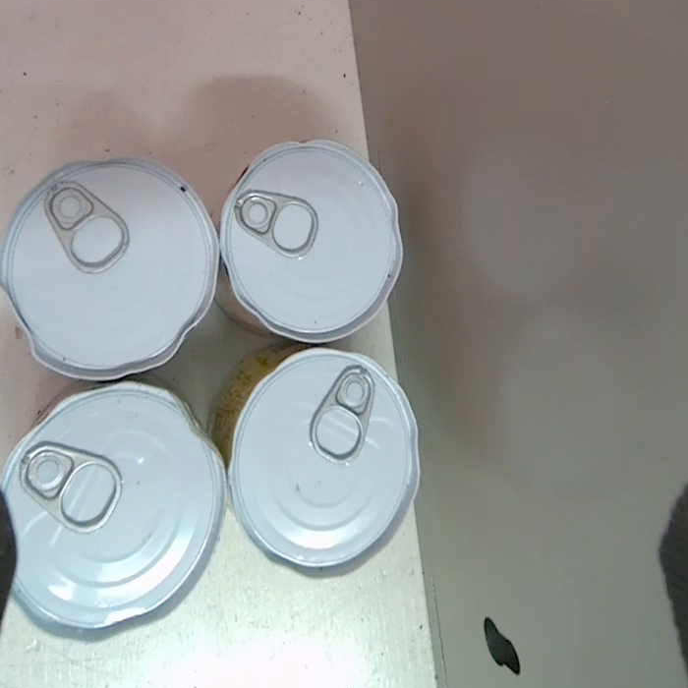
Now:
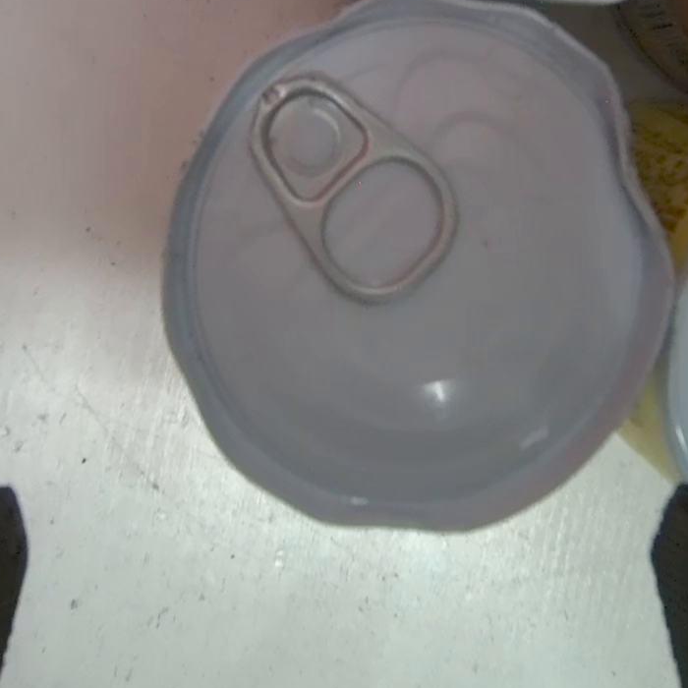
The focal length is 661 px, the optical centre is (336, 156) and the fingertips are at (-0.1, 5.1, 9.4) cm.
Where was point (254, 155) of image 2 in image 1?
[23, 487]
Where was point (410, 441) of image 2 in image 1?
[124, 585]
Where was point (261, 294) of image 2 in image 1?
[39, 546]
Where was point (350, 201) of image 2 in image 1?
[69, 487]
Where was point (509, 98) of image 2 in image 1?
[132, 418]
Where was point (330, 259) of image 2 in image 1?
[65, 516]
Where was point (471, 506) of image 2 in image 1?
[161, 603]
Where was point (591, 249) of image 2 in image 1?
[183, 466]
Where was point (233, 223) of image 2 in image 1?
[19, 520]
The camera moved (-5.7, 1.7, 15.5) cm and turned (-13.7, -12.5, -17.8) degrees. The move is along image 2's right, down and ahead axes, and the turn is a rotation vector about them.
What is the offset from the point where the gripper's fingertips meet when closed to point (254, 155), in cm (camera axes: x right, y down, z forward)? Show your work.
Match in image 1: (23, 487)
Lens distortion: small, but non-square pixels can throw off triangulation
Estimated depth ≈ 9.2 cm
Right of the camera = (x - centre x) * depth / focal length = (254 - 336) * 9.2 / 661 = -1.1 cm
Down from the camera = (y - centre y) * depth / focal length = (155 - 156) * 9.2 / 661 = 0.0 cm
Offset = (right, down, depth) - fingertips = (-1.1, 0.0, 9.2) - (-0.1, 5.1, 9.4) = (-1.0, -5.1, -0.2) cm
Between the fingers? no
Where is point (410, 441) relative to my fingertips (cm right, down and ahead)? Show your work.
Match in image 1: (124, 585)
Lens distortion: small, but non-square pixels can throw off triangulation
Estimated depth ≈ 9.8 cm
Right of the camera ≈ 1.1 cm
Down from the camera ≈ 3.9 cm
Offset = (right, down, depth) - fingertips = (1.1, 3.9, 9.8) - (-0.1, 5.1, 9.4) = (1.2, -1.2, 0.4) cm
Between the fingers? maybe
